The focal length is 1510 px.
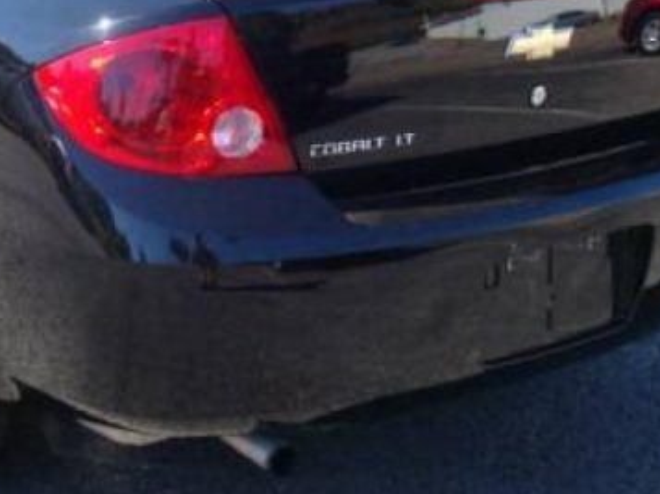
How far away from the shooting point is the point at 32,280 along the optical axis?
2795 millimetres

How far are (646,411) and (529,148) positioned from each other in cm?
109

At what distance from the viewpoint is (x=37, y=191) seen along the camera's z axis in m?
2.75

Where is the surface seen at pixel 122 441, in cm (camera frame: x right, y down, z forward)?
(-41, 39, 302)

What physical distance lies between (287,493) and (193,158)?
41.1 inches

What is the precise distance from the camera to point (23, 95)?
2759 millimetres

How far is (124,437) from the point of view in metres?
2.99

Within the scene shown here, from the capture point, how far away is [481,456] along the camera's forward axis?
12.0 ft

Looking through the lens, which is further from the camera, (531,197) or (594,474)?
(594,474)

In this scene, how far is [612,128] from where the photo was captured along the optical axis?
322 centimetres

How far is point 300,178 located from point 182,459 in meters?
0.88

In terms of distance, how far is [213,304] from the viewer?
2.67 meters

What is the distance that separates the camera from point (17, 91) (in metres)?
2.77

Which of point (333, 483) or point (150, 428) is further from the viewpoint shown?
point (333, 483)

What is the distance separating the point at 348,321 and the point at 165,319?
334 millimetres

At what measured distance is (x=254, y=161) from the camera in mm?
2717

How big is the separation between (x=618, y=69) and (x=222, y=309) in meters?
1.06

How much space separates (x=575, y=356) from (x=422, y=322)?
44cm

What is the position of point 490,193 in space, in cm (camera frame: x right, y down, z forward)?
(31, -10, 295)

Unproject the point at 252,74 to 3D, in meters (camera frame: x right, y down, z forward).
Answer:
(-0.14, -0.31, 2.71)
